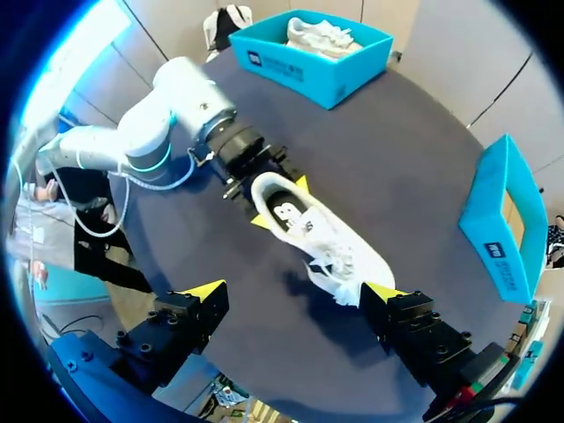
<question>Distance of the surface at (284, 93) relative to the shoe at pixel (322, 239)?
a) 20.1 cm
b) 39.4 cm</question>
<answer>b</answer>
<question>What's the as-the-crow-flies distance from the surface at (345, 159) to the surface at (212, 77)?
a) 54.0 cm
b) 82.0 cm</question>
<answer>a</answer>
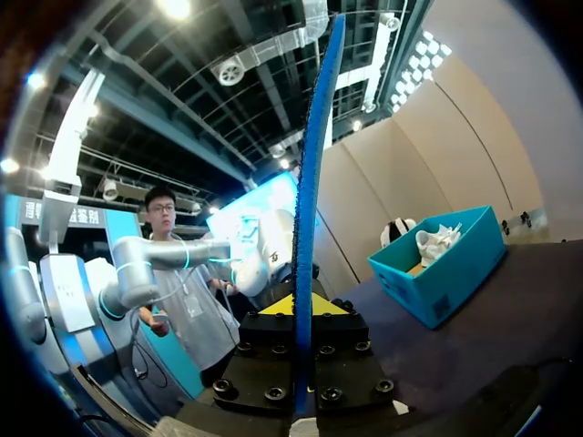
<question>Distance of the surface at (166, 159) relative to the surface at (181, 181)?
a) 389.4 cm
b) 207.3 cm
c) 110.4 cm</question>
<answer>c</answer>
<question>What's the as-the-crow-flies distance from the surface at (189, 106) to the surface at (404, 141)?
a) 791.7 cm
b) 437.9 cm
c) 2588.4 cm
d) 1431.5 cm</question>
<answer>b</answer>
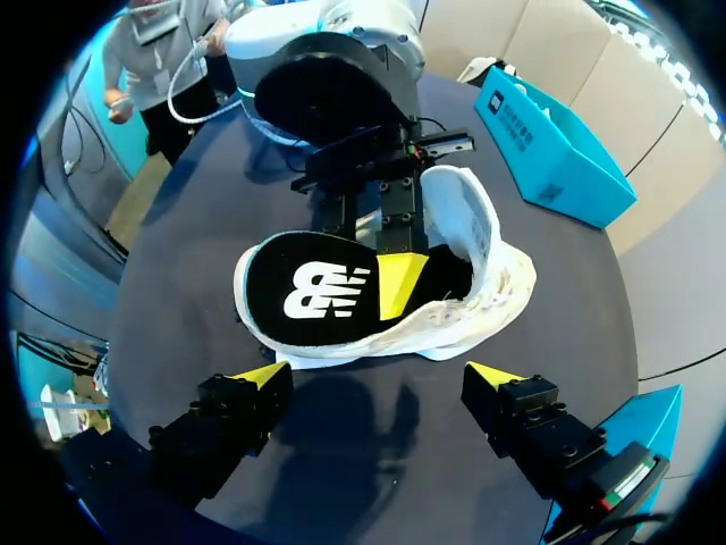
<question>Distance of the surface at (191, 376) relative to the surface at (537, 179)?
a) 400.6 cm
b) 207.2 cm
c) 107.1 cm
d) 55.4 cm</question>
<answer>d</answer>
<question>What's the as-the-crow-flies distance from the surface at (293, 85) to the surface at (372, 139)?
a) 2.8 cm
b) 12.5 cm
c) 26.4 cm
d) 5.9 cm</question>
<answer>d</answer>
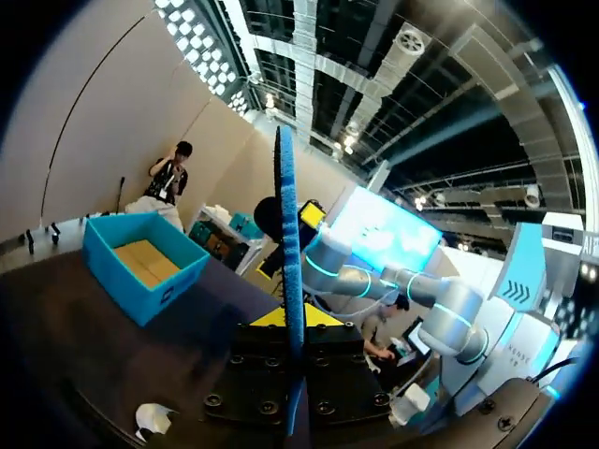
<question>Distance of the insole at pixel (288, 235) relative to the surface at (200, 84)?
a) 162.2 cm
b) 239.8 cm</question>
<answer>b</answer>
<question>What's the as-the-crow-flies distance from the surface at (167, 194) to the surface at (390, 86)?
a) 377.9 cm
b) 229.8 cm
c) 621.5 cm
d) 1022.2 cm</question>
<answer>a</answer>
